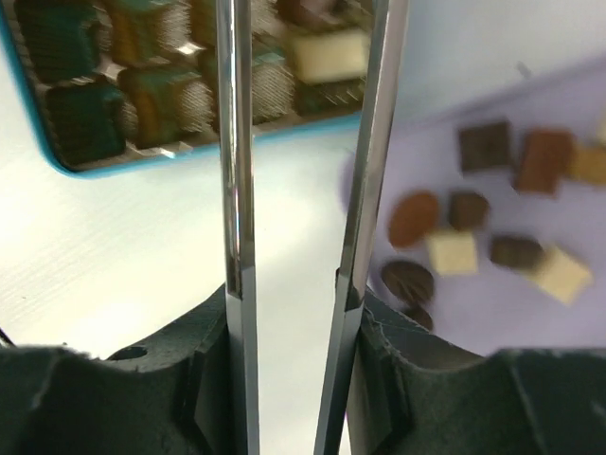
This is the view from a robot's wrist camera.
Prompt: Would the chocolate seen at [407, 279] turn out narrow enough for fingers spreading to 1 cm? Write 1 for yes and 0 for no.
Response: 0

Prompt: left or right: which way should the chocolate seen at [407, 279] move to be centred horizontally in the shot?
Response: left

